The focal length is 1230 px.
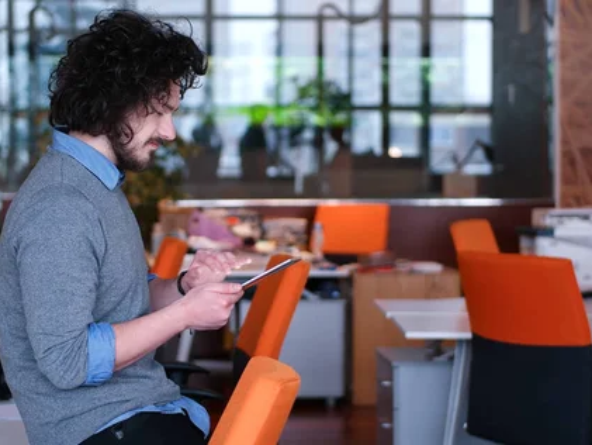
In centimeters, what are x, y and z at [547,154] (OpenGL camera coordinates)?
(202, 55, -990)

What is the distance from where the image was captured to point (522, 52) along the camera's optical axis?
35.4 feet

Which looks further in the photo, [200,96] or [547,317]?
[200,96]

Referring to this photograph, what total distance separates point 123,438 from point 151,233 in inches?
226

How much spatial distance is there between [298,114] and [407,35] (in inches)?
52.3

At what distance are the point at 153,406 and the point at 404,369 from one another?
271 centimetres

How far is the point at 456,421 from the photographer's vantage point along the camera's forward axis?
479cm

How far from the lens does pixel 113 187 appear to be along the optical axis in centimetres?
233

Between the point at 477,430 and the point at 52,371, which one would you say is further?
the point at 477,430

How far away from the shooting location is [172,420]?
2.38 metres

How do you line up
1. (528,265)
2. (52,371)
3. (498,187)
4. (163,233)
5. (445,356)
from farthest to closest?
(498,187) > (163,233) > (445,356) > (528,265) > (52,371)

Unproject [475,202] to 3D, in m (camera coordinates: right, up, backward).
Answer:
(1.48, 0.17, -10.15)

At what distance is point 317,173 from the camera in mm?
11549

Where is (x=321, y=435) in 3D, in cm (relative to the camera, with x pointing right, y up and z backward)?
(13, -110, -633)

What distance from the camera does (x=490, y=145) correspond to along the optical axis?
11.1 meters

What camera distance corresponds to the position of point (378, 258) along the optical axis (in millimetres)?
8065

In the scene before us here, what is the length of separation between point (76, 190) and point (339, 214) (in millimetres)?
7073

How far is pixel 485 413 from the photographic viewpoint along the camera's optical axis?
440cm

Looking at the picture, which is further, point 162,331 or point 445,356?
point 445,356

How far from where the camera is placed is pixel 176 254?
5.00 meters

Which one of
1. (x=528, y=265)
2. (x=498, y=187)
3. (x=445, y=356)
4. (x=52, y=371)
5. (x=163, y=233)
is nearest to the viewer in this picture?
(x=52, y=371)

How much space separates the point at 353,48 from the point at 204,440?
9831 mm

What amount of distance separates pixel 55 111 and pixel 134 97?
181 millimetres
